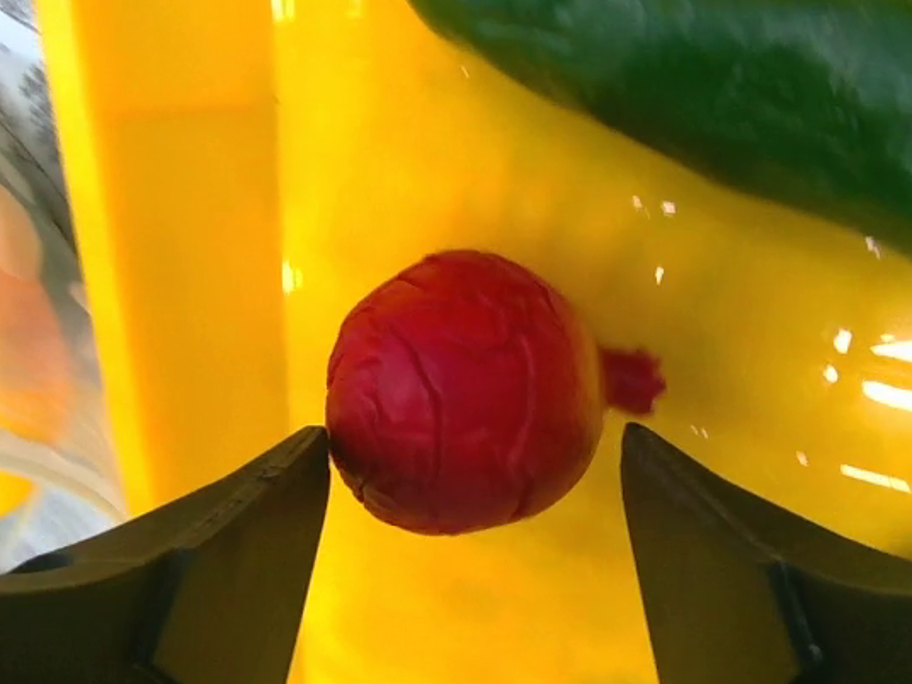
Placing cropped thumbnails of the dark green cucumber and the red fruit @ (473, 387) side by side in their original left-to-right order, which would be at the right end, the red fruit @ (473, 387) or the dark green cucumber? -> the dark green cucumber
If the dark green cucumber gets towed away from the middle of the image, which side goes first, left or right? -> right
